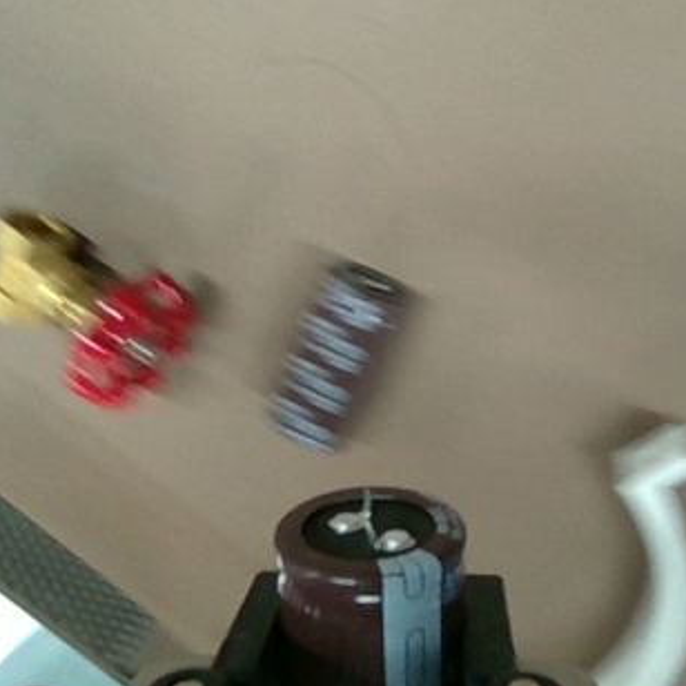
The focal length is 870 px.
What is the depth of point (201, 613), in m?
0.359
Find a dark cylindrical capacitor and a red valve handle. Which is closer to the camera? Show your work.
Dark cylindrical capacitor: at (370, 555), depth ≈ 13.4 cm
Red valve handle: at (143, 326), depth ≈ 28.3 cm
Depths: 13.4 < 28.3
Closer to the camera: dark cylindrical capacitor
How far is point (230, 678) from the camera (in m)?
0.123
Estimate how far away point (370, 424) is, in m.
0.325
